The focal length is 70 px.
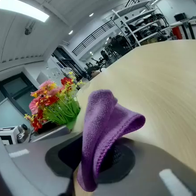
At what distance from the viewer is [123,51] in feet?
5.43

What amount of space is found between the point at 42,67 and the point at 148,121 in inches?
136.86

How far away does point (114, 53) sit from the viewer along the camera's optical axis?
4.75 meters

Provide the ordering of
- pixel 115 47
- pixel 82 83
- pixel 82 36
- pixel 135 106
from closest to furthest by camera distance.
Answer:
1. pixel 135 106
2. pixel 82 83
3. pixel 115 47
4. pixel 82 36

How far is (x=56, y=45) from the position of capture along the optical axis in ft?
7.06

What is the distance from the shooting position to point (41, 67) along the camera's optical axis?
6.894 feet

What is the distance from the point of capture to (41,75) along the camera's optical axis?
5.259ft

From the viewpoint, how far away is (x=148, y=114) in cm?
14.1

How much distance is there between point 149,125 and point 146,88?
0.13 meters

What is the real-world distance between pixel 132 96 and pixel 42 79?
2.40 metres

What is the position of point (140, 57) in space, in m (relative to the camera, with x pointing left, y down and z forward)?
(-0.317, -0.294, 0.409)

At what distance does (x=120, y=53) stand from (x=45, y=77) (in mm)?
2344

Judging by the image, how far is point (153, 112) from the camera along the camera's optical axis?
13.4cm

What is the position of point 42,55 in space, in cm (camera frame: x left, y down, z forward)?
(256.4, -206.2, 224.5)

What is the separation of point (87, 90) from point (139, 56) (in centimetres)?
54.1

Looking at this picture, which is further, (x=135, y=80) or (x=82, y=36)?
(x=82, y=36)

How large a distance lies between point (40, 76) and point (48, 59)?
6.280 ft

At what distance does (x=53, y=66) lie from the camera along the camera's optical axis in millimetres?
2894

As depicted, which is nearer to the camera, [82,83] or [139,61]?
[139,61]

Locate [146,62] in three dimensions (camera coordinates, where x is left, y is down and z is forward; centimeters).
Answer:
(-27.3, -19.9, 31.3)

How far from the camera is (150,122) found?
0.12 metres

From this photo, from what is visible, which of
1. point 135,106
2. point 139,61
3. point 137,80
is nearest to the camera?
point 135,106

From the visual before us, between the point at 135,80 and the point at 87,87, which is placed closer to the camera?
the point at 135,80
